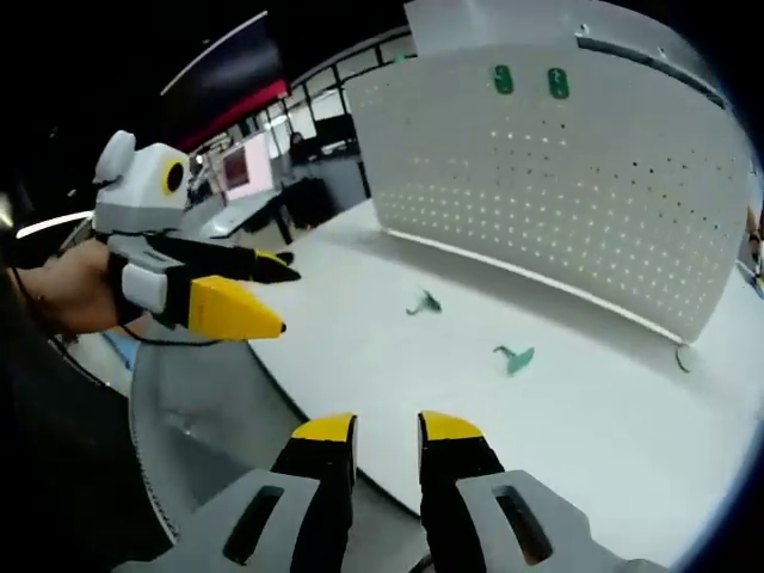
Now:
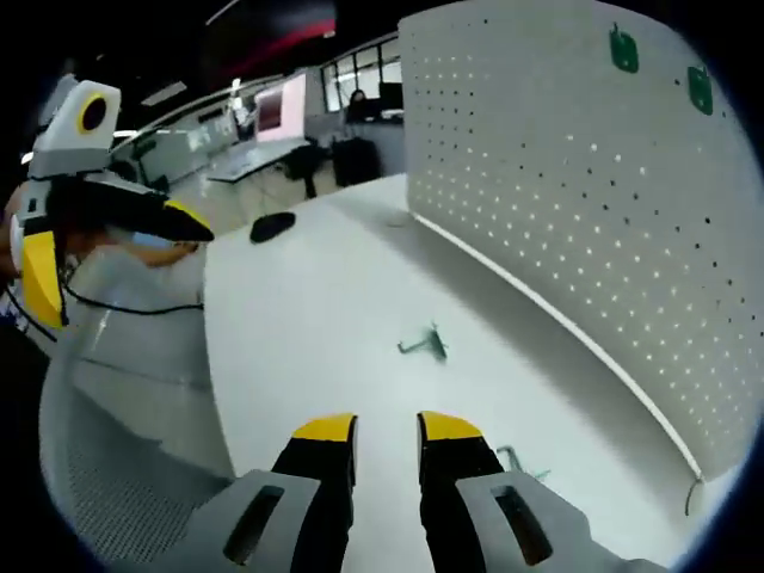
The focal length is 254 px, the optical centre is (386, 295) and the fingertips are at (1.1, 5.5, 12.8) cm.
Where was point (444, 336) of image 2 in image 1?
[435, 296]
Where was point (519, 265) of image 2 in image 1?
[483, 245]
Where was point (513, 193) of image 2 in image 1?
[464, 195]
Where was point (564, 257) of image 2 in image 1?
[512, 229]
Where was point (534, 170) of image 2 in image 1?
[475, 176]
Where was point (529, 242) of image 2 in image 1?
[486, 228]
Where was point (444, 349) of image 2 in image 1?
[438, 304]
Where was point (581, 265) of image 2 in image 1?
[526, 230]
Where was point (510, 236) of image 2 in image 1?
[471, 227]
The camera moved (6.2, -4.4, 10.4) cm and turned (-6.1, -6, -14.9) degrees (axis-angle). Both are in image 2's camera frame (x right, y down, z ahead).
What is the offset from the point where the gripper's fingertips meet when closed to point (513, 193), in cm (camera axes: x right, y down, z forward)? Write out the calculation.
In image 1: (464, 195)
Lens distortion: too large to triangulate
Depth ≈ 25.0 cm
Right of the camera ≈ 14.7 cm
Down from the camera ≈ -11.8 cm
From the fingertips = (right, down, depth) − fingertips = (14.7, -11.8, 25.0) − (1.1, 5.5, 12.8) = (13.6, -17.3, 12.2) cm
Between the fingers? no
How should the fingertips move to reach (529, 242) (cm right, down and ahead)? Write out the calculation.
In image 1: (486, 228)
Lens distortion: too large to triangulate
Depth ≈ 26.2 cm
Right of the camera ≈ 16.9 cm
Down from the camera ≈ -6.3 cm
From the fingertips = (right, down, depth) − fingertips = (16.9, -6.3, 26.2) − (1.1, 5.5, 12.8) = (15.8, -11.8, 13.4) cm
Between the fingers? no
